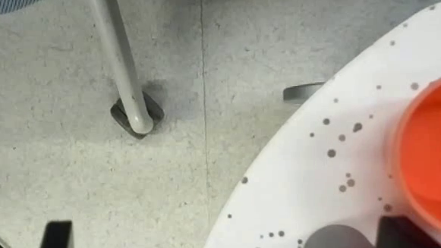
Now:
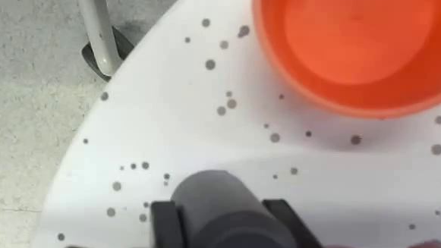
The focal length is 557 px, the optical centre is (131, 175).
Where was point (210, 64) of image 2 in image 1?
[331, 152]
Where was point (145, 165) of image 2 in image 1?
[281, 233]
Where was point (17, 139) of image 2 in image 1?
[48, 195]
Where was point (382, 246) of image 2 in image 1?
out of view
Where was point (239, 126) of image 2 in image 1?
[357, 199]
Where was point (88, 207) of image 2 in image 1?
out of view
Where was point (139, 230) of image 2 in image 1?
out of view
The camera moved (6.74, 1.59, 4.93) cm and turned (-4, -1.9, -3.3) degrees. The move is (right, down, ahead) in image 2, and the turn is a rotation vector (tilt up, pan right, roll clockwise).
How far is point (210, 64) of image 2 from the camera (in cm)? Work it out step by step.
Match in image 1: (331, 152)
Lens distortion: small
With the camera's turn undone = (331, 152) rotated by (4, 1.9, 3.3) degrees = (355, 125)
Parallax in x = 355 − 210 = 145 px
Pixels from centre = 355 − 131 = 224 px
Depth = (focal length × move right − pixels from centre × move ahead) ÷ parallax = (557 × 6.74 − 224 × 4.93) ÷ 145 = (3754.18 − 1104.32) ÷ 145 = 2649.86 ÷ 145 = 18.3 cm
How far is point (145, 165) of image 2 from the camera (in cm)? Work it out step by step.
Match in image 1: (281, 233)
Lens distortion: small
With the camera's turn undone = (281, 233) rotated by (4, 1.9, 3.3) degrees = (298, 203)
Parallax in x = 298 − 145 = 153 px
Pixels from centre = 298 − 131 = 167 px
Depth = (focal length × move right − pixels from centre × move ahead) ÷ parallax = (557 × 6.74 − 167 × 4.93) ÷ 153 = (3754.18 − 823.31) ÷ 153 = 2930.87 ÷ 153 = 19.2 cm
